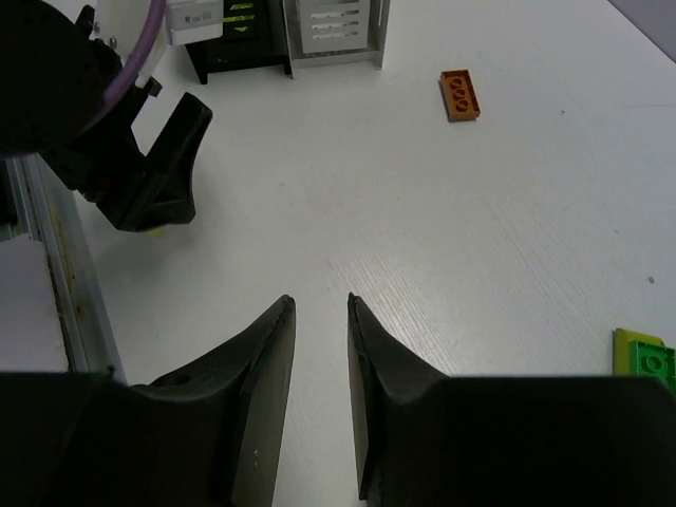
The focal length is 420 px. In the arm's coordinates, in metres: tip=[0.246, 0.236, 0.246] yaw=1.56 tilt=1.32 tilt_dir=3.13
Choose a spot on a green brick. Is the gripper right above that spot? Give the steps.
Green brick: pixel (651, 359)
Spot straight below the gripper: (328, 389)
Error right in the image ~ 0.268 m
Error up in the image ~ 0.021 m
Image right, in the arm's axes = (cos(yaw), sin(yaw)) = (cos(1.56), sin(1.56)) = (0.011, 1.000)
Image up, in the arm's axes = (-sin(yaw), cos(yaw)) = (-1.000, 0.011)
Move = error right * image right + error up * image up = 0.268 * (0.011, 1.000) + 0.021 * (-1.000, 0.011) = (-0.018, 0.268) m
Target = tip + move = (0.246, 0.236) + (-0.018, 0.268) = (0.228, 0.504) m
Length of the move = sqrt((-0.018)**2 + 0.268**2) = 0.269 m
Lined up (within 0.02 m)? 0.269 >= 0.02, so no
